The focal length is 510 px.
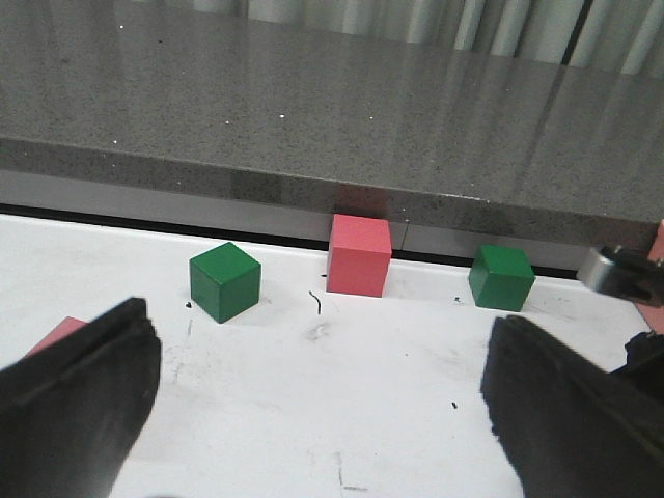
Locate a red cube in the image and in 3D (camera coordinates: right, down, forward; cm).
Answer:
[358,253], at (2.5, 2.7, 50.3)

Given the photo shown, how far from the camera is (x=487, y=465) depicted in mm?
394

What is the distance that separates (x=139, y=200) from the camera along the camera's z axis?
0.566 metres

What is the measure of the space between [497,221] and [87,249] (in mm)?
442

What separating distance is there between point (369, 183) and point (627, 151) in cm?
41.4

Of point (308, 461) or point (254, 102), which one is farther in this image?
point (254, 102)

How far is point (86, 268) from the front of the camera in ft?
1.699

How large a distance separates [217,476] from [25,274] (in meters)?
0.290

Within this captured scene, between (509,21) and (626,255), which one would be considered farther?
(509,21)

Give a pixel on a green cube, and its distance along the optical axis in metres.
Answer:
(224, 281), 0.455 metres

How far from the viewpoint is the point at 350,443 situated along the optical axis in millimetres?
394

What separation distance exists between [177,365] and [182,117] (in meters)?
0.313

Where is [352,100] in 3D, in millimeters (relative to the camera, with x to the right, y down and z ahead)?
(28, -184, 742)

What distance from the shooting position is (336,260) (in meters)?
0.509

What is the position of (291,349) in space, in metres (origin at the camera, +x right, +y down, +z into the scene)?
(-0.038, 0.112, 0.464)

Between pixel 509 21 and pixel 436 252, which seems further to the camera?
pixel 509 21

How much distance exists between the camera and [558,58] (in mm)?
1096

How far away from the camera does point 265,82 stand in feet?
2.475

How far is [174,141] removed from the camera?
0.564m
